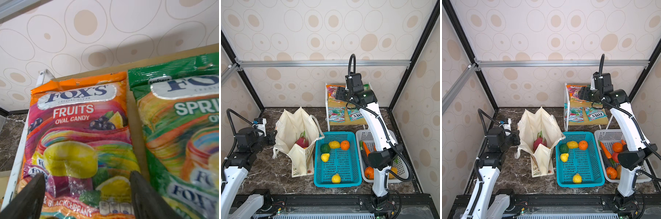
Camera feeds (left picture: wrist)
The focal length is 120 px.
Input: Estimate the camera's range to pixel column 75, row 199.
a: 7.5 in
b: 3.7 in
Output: b
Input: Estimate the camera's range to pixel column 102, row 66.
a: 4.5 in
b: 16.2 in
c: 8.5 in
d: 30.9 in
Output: b
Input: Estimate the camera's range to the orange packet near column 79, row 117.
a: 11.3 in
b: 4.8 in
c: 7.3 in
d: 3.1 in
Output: b
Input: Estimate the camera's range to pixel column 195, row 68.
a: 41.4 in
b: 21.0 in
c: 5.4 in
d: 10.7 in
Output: c
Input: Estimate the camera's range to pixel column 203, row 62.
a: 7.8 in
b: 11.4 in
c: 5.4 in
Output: c
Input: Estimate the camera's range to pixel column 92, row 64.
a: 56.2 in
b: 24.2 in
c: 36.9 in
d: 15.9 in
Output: d
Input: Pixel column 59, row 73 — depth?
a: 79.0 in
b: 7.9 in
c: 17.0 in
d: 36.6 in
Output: c
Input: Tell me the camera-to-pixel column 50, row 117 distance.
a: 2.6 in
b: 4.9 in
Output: b
